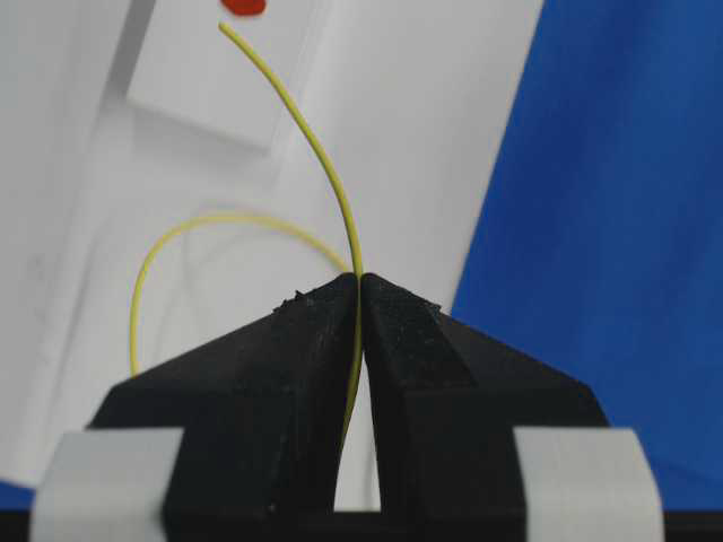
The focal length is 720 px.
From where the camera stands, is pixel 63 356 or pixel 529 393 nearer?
pixel 529 393

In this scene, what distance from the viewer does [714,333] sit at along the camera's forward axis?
0.320m

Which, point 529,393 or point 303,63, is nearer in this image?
point 529,393

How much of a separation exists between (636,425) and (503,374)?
0.266m

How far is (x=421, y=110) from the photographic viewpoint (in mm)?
296

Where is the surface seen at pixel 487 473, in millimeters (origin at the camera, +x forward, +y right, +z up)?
(67, 13, -19)

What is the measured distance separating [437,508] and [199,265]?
0.760 ft

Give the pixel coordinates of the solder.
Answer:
(305, 124)

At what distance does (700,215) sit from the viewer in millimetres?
317

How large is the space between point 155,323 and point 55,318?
0.037m

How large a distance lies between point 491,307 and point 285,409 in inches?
9.64

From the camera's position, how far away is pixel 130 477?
0.214 ft

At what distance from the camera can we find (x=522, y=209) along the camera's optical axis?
1.009 ft

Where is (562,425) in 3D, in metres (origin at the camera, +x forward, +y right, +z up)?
(0.072, 0.021, -0.016)

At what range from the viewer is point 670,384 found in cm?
32.0

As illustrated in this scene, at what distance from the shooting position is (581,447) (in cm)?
6.9

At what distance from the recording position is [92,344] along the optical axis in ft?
0.917
